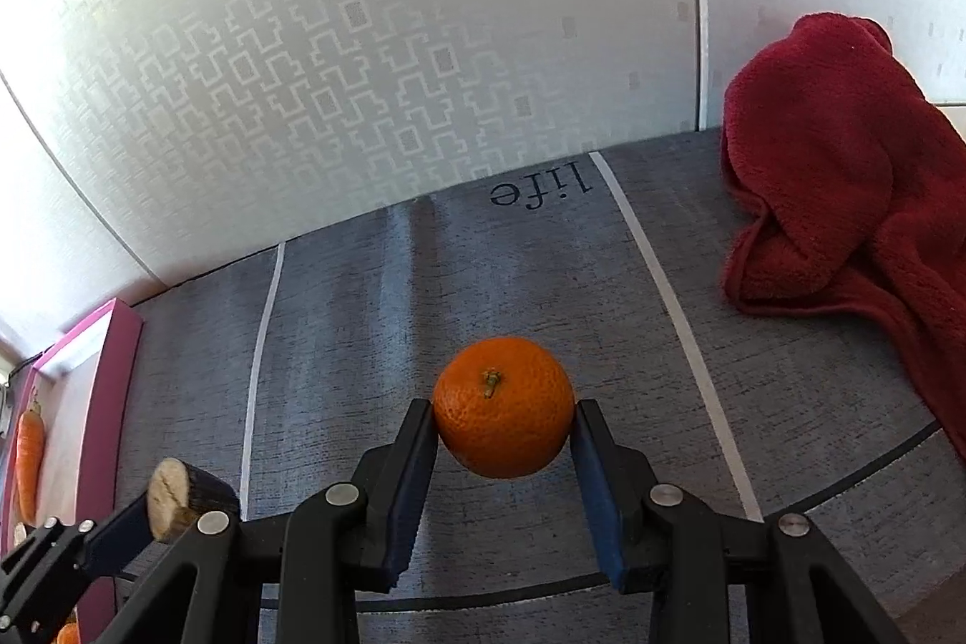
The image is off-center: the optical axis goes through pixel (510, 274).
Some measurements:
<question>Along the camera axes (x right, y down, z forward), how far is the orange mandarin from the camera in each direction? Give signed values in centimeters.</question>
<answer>(0.0, 2.7, 10.3)</answer>
